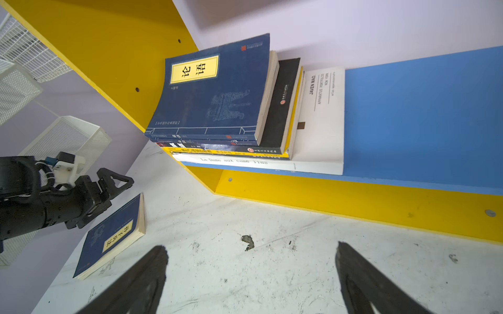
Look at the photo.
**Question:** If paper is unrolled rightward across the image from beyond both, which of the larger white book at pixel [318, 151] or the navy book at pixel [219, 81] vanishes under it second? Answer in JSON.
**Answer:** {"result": "the larger white book"}

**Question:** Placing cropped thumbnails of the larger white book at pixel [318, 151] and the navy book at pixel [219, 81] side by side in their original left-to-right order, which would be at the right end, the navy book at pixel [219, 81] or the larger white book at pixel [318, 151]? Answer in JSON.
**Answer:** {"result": "the larger white book"}

